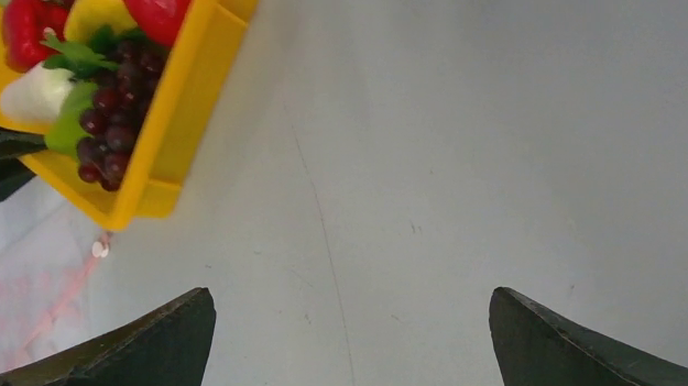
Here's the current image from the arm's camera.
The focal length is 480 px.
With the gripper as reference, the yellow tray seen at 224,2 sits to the left.
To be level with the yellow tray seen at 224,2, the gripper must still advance 11.9 in.
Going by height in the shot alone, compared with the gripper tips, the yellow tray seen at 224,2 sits higher.
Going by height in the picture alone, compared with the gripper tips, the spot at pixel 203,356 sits lower.
